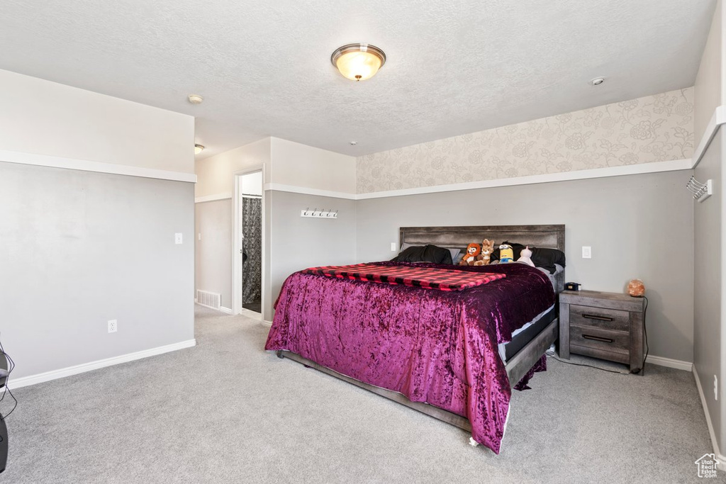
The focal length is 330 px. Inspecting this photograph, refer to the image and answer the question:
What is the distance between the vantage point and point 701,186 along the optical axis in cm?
228

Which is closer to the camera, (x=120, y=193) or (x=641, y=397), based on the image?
(x=641, y=397)

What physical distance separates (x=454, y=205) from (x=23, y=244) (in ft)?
13.9

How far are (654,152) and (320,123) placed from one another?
10.6 feet

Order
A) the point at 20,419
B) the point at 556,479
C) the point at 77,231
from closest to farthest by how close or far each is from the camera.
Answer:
the point at 556,479, the point at 20,419, the point at 77,231

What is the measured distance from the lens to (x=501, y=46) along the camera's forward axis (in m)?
2.23

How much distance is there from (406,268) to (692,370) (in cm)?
251

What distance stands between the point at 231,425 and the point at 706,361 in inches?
117

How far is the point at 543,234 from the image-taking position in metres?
3.55

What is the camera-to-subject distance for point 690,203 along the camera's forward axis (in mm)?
2834

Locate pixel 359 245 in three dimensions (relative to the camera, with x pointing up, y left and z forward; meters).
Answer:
(-0.06, 0.05, 5.37)

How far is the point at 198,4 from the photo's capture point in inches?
72.5

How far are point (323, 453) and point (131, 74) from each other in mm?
3045

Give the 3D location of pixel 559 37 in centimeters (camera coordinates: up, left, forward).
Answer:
(130, -125, 213)

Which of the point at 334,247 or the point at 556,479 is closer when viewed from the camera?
the point at 556,479

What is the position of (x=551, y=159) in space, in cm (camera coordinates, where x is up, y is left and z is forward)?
(87, -200, 354)

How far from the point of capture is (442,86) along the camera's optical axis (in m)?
2.83

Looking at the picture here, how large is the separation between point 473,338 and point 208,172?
16.3ft

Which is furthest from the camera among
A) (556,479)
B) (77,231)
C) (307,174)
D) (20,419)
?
(307,174)

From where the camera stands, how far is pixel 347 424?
2.08m

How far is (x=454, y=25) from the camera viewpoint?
2.02 meters

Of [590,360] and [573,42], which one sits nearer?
[573,42]

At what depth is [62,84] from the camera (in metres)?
2.80
